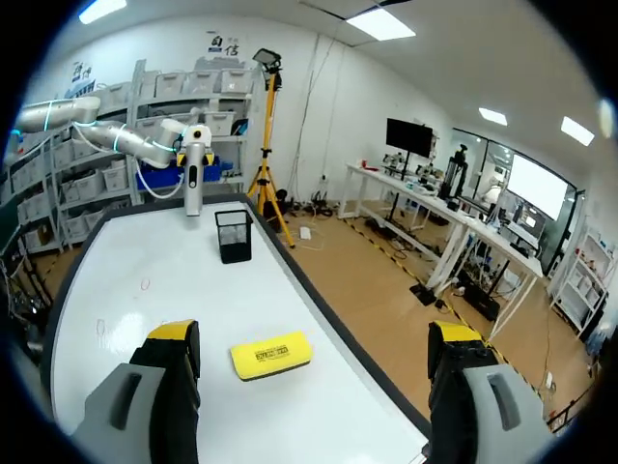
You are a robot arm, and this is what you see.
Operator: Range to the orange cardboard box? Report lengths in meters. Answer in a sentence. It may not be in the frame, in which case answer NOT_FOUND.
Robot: NOT_FOUND
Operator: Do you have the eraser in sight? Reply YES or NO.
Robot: YES
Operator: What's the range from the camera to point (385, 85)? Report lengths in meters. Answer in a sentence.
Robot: Judging by eye, point (385, 85) is 2.7 m from the camera.
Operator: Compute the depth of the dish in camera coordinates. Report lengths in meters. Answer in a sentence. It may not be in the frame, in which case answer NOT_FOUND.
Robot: NOT_FOUND
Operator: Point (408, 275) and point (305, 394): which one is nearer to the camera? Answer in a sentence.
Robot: Comparing point (408, 275) and point (305, 394), the smaller distance from the camera belongs to point (305, 394).
